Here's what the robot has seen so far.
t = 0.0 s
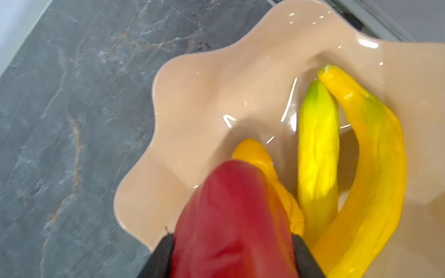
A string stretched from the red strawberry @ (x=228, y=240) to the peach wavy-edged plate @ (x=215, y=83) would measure 5.2 in.
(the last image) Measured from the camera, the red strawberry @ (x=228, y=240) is 3.0 in away.
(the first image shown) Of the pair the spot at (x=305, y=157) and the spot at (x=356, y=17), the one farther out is the spot at (x=356, y=17).
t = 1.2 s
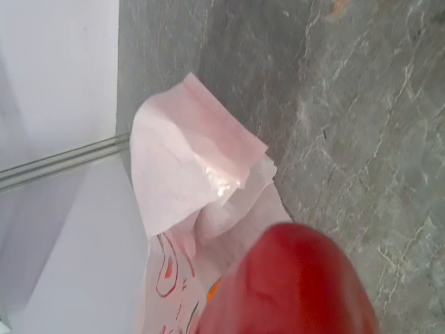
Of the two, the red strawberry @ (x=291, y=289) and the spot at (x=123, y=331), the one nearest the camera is the red strawberry @ (x=291, y=289).
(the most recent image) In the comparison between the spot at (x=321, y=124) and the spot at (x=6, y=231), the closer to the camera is the spot at (x=321, y=124).
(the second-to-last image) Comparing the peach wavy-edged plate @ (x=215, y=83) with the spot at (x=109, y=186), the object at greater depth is the spot at (x=109, y=186).
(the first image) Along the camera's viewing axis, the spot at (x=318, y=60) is 6.8 in out.
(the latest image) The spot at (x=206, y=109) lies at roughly 8.1 in from the camera.
